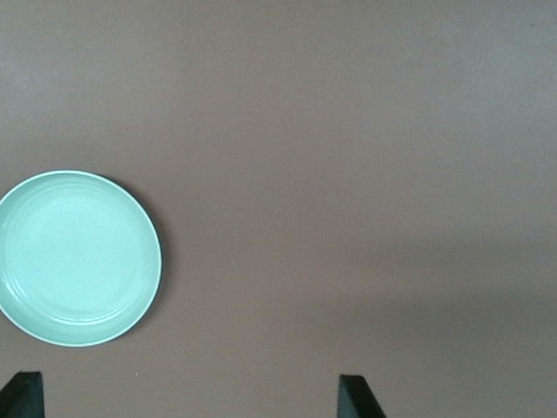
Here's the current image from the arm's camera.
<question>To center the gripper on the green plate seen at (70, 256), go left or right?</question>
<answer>Left, judging by the image.</answer>
